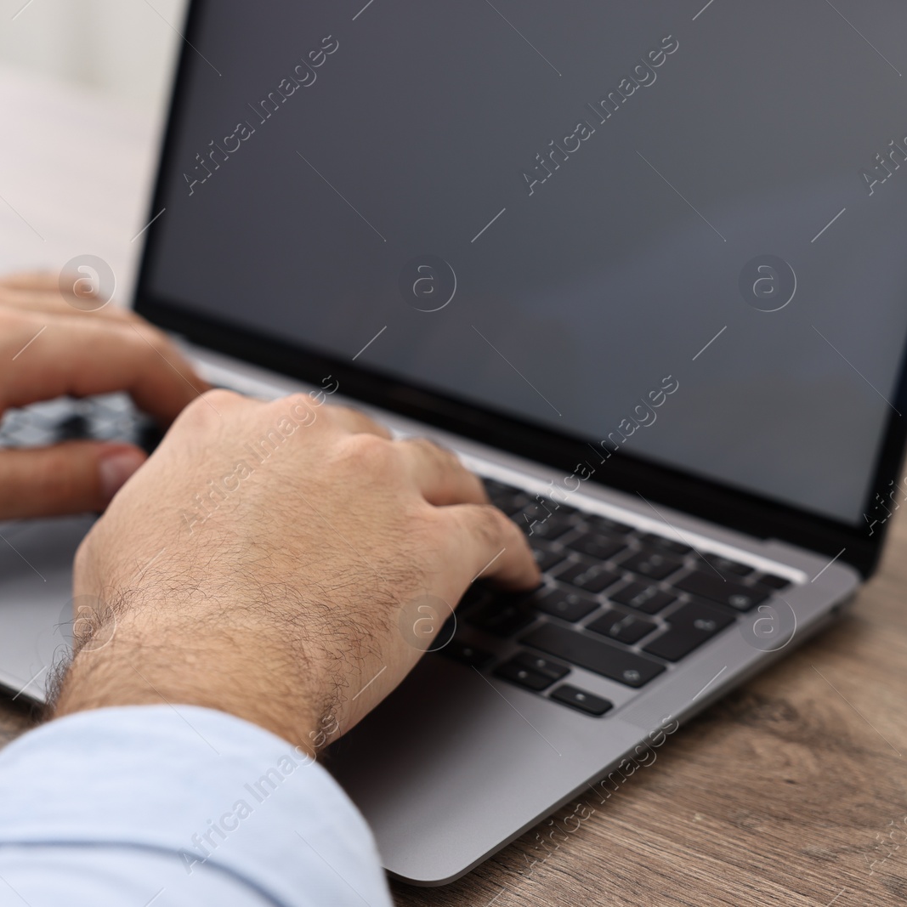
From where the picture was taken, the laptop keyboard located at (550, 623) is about 55 centimeters away.
